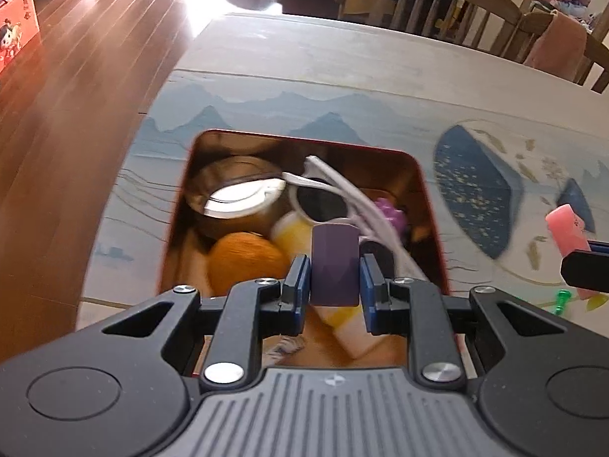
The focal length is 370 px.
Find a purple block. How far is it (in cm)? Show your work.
Pixel: (333, 261)
Edge pixels: (334, 307), (335, 223)
Apparent span = √((335 − 334)² + (307 − 223)²) = 84 px
True span ≈ 3.6 cm
Depth = focal length × true span / apparent span = 370 × 3.6 / 84 = 15.9 cm
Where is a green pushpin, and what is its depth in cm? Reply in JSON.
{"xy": [563, 298], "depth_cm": 30.1}
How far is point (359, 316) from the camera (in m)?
0.218
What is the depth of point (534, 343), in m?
0.061
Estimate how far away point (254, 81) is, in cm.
42.5
